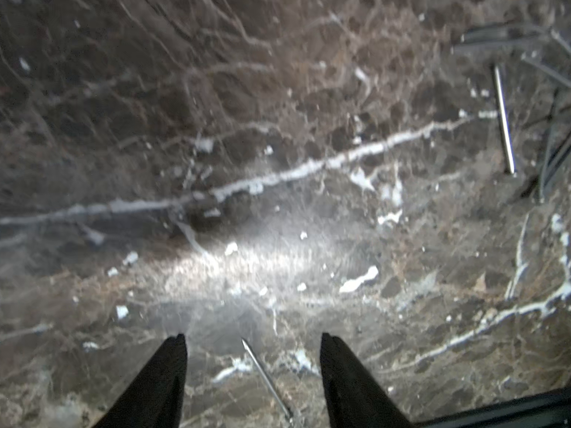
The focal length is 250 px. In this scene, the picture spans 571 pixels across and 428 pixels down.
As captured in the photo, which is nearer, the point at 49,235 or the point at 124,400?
the point at 124,400

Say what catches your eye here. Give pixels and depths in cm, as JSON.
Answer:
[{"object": "single nail", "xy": [265, 376], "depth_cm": 17.6}]

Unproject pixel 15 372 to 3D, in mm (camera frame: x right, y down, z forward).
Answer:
(-147, 81, 119)

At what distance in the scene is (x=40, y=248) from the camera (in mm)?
109

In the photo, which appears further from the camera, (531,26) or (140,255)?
(531,26)

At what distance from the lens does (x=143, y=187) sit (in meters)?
0.12

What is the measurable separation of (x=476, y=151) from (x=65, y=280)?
26.3 cm

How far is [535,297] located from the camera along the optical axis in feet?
0.82

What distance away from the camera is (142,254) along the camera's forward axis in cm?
12.7

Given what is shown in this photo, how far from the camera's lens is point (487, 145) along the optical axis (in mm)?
188

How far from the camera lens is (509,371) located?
269 millimetres

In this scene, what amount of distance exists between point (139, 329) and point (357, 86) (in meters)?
0.18

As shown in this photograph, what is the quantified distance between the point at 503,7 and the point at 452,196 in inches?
4.28

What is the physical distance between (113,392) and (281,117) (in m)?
0.18

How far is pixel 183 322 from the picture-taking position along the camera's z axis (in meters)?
0.14

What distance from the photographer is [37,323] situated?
117mm

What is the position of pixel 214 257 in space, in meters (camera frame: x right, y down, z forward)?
(-0.042, 0.024, 0.142)

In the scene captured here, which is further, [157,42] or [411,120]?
[411,120]
